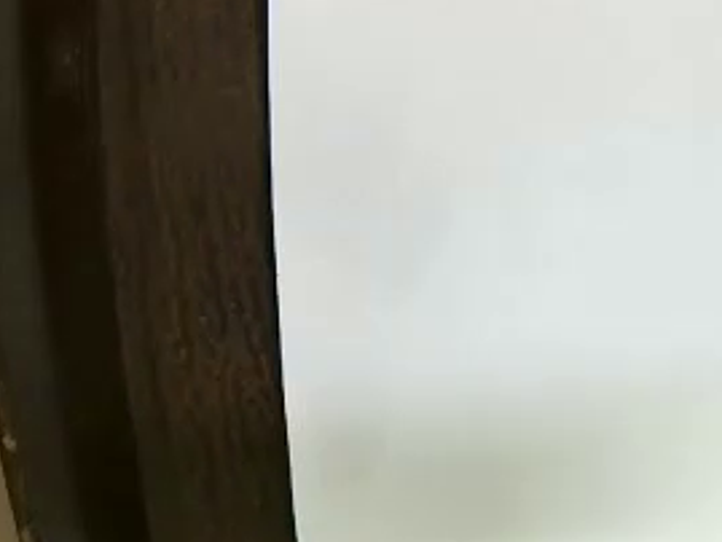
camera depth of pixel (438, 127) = 16.3 cm
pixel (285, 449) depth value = 17.3 cm
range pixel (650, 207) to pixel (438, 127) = 4.4 cm
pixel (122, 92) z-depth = 15.2 cm
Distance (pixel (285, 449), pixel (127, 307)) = 3.9 cm
